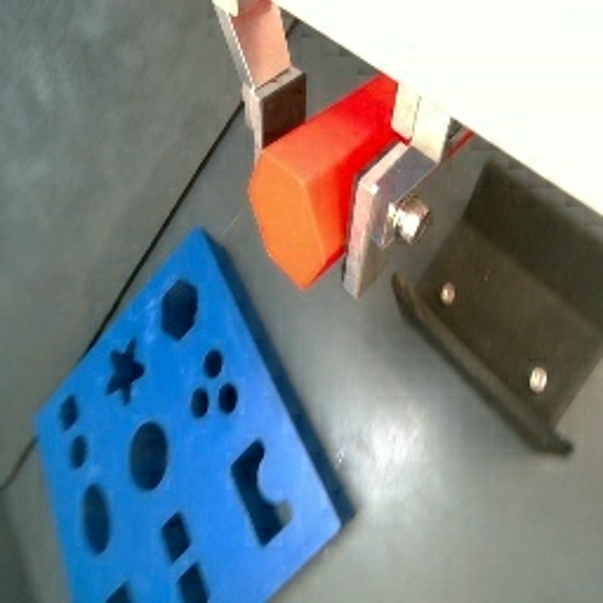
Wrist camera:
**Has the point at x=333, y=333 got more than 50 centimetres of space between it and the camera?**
nope

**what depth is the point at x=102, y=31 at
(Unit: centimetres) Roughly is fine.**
36 centimetres

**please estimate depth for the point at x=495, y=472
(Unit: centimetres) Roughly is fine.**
26 centimetres

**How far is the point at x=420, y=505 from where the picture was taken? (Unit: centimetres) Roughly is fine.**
28 centimetres

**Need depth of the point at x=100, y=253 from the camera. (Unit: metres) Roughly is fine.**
0.40 metres

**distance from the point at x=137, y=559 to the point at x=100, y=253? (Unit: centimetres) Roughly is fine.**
24 centimetres

